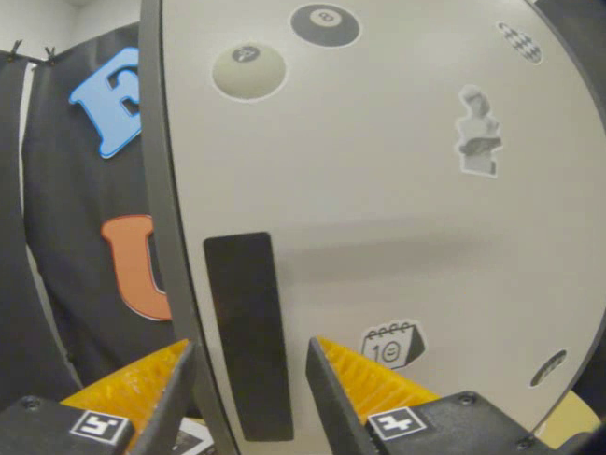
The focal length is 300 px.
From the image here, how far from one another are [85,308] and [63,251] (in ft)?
0.72

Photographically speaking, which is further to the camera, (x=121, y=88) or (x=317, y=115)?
(x=121, y=88)

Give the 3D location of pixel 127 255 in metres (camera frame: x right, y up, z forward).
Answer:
(-0.470, -0.090, 0.713)

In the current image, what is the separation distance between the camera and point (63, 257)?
2.309 ft

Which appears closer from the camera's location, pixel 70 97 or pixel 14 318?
pixel 14 318

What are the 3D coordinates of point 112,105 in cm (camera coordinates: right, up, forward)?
(-56.5, 44.1, 71.4)

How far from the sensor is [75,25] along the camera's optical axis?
1.02 meters

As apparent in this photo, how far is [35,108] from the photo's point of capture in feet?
2.23

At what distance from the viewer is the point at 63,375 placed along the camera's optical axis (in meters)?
0.66

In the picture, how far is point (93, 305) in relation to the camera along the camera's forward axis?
71.4 centimetres

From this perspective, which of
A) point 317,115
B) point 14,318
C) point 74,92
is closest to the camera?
point 317,115

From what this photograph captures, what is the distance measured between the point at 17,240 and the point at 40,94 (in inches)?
25.56

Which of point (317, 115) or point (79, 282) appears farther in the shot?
point (79, 282)

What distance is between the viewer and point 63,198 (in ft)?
2.31

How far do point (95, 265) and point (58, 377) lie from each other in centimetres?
52.5

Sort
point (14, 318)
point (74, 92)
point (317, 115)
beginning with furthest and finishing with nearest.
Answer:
point (74, 92) > point (14, 318) > point (317, 115)

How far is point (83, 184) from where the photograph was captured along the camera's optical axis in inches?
28.06

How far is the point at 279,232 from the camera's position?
0.14m

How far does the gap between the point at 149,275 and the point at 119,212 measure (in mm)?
220

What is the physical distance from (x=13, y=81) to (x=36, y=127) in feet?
0.93

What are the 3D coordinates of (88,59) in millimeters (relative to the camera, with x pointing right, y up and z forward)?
(-728, 712, 701)

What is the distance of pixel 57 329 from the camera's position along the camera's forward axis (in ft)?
2.34

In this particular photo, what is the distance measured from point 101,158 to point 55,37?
137.3cm
